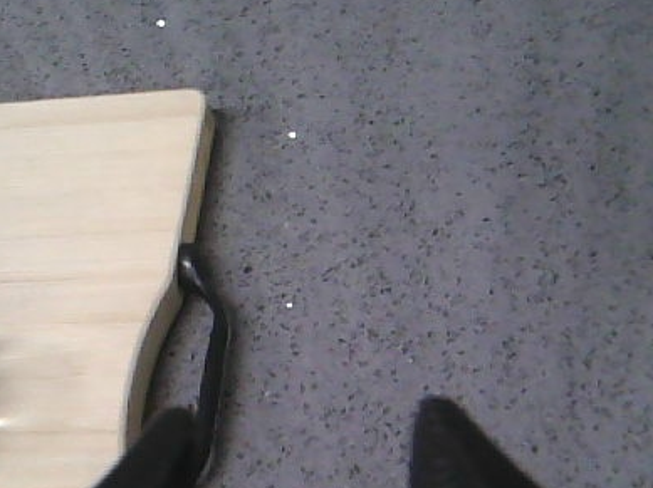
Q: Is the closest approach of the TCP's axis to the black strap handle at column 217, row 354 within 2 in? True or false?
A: False
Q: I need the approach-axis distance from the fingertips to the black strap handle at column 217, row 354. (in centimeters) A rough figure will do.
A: 15 cm
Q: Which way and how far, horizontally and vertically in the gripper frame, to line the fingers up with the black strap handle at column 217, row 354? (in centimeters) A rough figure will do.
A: 3 cm left, then 7 cm down
